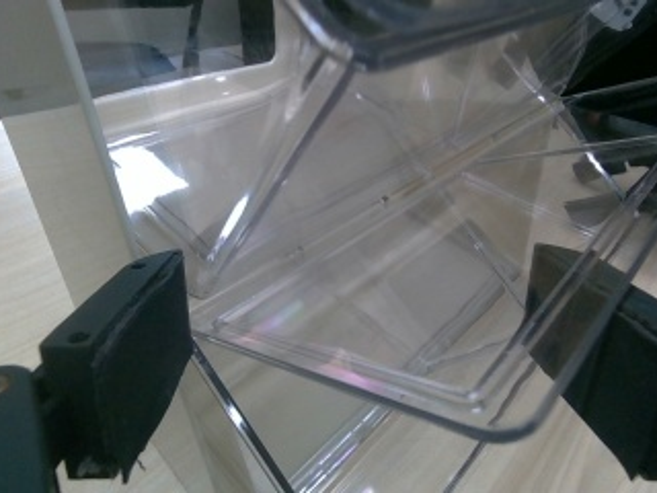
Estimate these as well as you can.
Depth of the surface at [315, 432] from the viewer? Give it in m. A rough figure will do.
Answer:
Roughly 0.22m.
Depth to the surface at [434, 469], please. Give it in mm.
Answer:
Roughly 217mm.
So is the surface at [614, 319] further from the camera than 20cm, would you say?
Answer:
No.
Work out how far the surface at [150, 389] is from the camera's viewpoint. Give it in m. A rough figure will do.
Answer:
Roughly 0.08m.
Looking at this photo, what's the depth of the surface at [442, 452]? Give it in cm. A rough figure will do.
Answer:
Roughly 22cm.
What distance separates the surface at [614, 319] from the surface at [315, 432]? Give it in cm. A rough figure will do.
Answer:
Roughly 18cm.
